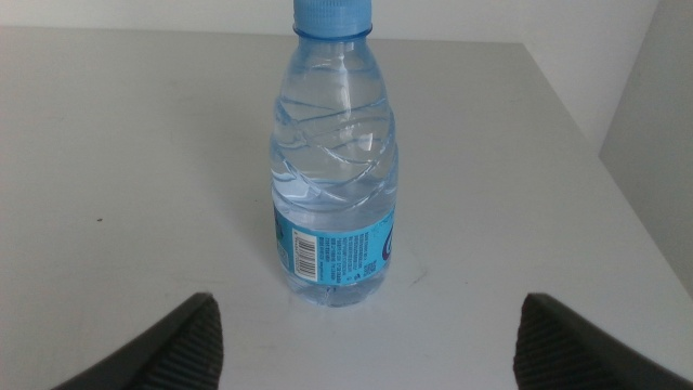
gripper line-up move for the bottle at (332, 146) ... left 1.3 centimeters, up 1.5 centimeters
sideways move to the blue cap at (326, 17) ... left 1.5 centimeters
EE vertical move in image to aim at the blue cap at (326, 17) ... up
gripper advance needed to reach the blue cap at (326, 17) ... 10.2 centimeters
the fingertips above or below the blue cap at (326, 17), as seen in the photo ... below
